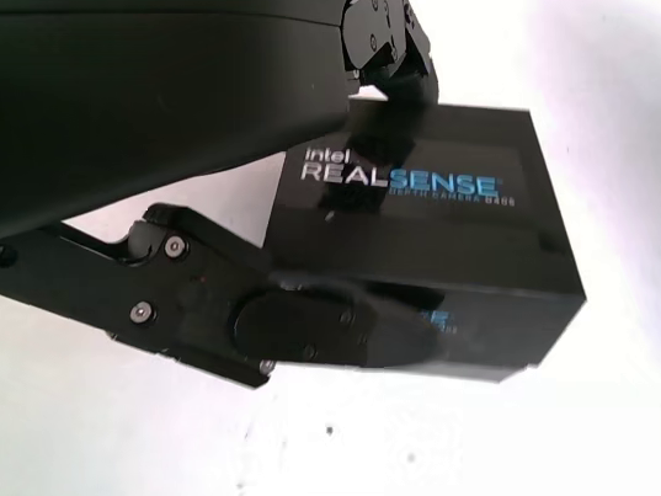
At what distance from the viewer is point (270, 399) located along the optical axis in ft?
0.686

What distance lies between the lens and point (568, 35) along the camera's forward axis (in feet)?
0.899

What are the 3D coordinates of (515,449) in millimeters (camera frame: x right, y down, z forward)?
(73, 80, 198)

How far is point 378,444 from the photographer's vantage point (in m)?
0.201

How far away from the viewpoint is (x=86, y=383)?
215mm

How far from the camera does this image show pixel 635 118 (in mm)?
245

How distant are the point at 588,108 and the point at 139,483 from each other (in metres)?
0.276

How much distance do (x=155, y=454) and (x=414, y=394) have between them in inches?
4.40

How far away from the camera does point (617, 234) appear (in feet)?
0.735

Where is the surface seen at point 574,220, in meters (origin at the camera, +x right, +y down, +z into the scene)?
(0.112, -0.013, 0.228)

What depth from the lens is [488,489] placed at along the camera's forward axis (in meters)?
0.194

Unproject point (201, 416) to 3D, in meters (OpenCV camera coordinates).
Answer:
(-0.056, 0.073, 0.208)

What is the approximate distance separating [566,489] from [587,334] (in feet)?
0.202

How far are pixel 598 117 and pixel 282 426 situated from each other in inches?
8.47

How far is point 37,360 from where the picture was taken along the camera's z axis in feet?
0.720

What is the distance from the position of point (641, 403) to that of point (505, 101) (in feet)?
0.507

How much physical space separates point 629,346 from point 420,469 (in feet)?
0.330

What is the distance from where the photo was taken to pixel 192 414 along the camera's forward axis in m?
0.208
